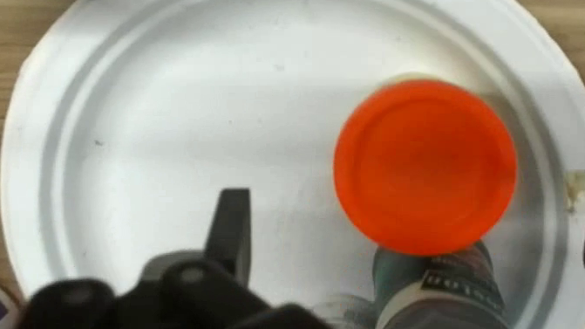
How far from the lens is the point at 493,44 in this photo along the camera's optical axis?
0.197 meters

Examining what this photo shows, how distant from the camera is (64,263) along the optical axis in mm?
256

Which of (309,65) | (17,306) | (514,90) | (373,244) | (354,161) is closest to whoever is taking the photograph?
(354,161)

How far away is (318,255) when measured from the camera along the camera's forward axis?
25.2 centimetres

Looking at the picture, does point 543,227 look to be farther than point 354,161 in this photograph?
Yes

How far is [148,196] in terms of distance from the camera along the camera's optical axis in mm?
254

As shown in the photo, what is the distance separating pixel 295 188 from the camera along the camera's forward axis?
24.4cm

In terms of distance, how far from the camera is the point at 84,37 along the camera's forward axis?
0.708 ft

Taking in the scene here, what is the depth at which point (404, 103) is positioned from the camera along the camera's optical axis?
0.175m

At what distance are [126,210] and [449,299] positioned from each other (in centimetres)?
13.3

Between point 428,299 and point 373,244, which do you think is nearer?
point 428,299

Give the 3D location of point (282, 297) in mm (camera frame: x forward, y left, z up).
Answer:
(260, 4, -53)

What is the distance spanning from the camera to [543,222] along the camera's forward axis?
22.2 cm

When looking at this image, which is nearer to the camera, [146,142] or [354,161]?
[354,161]

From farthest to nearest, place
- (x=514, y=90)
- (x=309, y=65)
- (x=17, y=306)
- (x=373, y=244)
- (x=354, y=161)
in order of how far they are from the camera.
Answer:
1. (x=17, y=306)
2. (x=373, y=244)
3. (x=309, y=65)
4. (x=514, y=90)
5. (x=354, y=161)

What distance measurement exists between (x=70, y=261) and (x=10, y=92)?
7.0 centimetres

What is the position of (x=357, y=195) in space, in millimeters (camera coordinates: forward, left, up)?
(186, -19, -9)

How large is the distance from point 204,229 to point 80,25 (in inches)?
3.58

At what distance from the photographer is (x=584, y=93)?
199mm

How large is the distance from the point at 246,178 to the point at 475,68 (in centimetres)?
9.4

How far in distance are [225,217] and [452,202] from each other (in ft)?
0.242

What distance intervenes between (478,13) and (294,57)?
0.215 feet

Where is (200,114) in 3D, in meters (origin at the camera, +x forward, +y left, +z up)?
(0.239, 0.035, 0.019)
